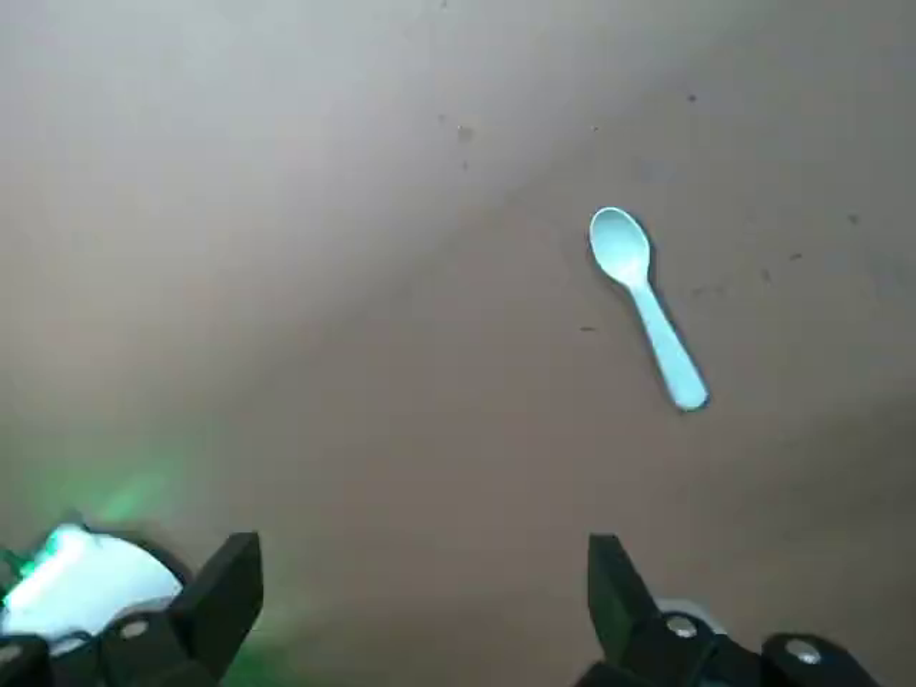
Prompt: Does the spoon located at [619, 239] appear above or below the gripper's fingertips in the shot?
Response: above

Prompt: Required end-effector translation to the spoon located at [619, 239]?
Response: right by 11.0 cm, up by 9.9 cm, forward by 21.3 cm

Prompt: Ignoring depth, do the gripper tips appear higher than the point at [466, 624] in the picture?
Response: yes

